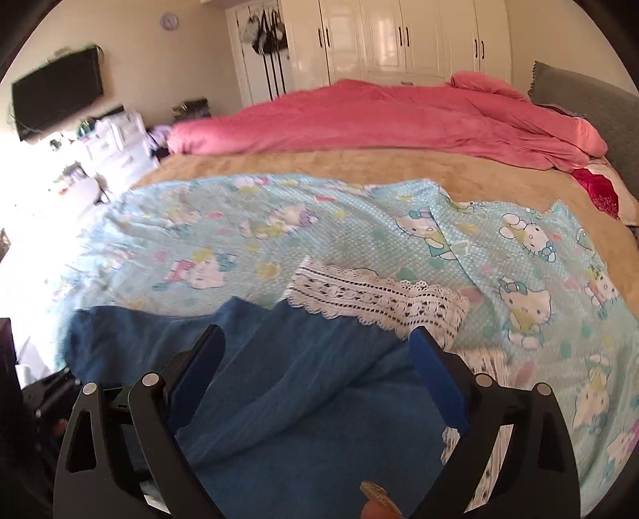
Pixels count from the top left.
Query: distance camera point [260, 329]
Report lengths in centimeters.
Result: Point [260, 329] sits about 23.7 cm away.
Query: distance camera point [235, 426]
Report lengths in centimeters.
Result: Point [235, 426] sits about 16.6 cm away.
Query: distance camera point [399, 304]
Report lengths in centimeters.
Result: Point [399, 304] sits about 25.1 cm away.
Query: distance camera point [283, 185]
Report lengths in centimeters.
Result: Point [283, 185] sits about 48.2 cm away.
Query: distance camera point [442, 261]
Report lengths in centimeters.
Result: Point [442, 261] sits about 29.2 cm away.
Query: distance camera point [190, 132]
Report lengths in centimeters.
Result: Point [190, 132] sits about 72.7 cm away.
